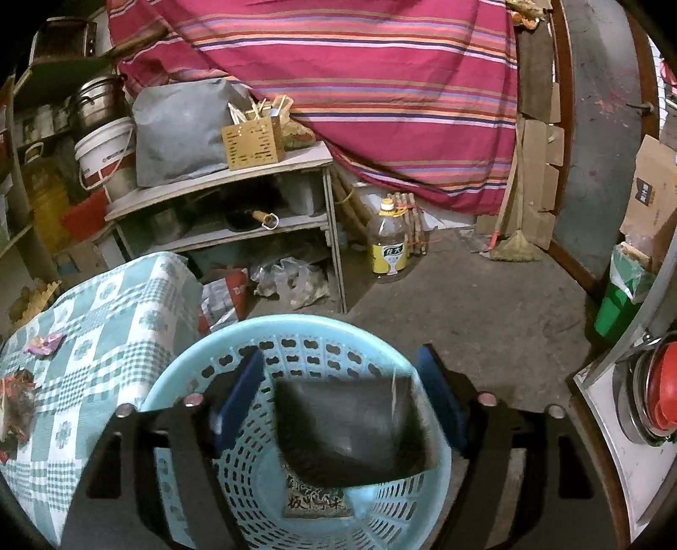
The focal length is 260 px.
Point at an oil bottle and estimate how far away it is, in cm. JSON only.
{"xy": [386, 229], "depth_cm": 97.7}
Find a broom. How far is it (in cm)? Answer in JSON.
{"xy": [516, 249], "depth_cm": 110.2}
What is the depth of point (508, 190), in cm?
107.0
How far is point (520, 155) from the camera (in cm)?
101.4
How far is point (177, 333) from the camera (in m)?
0.32
